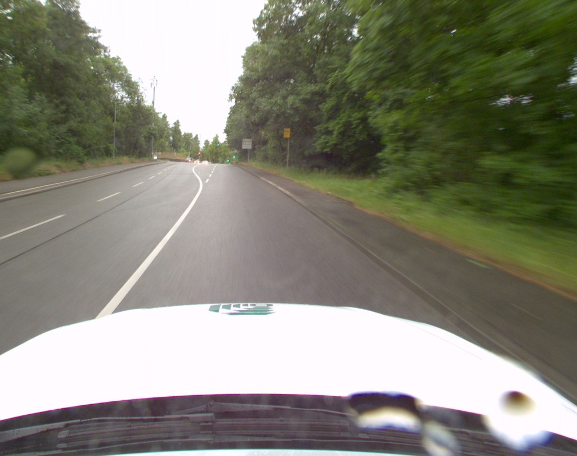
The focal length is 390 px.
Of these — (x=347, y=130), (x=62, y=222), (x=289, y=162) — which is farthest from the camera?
(x=289, y=162)

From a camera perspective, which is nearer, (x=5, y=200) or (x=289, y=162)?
(x=5, y=200)

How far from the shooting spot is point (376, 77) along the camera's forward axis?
32.1 ft

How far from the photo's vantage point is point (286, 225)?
28.2ft

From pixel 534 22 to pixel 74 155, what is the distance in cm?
3220

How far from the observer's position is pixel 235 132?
201 ft

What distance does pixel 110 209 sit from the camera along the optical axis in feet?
35.7

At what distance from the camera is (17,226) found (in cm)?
800

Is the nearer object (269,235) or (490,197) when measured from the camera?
(269,235)

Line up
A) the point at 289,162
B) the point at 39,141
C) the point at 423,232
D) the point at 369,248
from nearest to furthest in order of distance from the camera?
the point at 369,248, the point at 423,232, the point at 39,141, the point at 289,162

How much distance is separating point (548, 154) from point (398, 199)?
3239mm

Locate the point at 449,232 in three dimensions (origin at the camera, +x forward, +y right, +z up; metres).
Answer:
(6.80, 2.50, -0.02)

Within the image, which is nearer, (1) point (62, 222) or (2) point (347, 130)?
(1) point (62, 222)

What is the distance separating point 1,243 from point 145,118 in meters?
58.8

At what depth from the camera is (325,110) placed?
2215 cm

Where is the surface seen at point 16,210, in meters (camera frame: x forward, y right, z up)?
(10.40, -7.76, 0.43)

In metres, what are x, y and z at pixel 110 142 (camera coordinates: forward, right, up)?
(51.10, -24.92, 11.46)

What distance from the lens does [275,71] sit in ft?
88.4

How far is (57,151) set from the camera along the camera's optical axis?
29.9m

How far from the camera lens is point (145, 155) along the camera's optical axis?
7406cm

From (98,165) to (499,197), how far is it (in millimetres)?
35469

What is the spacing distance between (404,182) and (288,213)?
11.5 ft

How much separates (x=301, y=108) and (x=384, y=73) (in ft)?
48.9
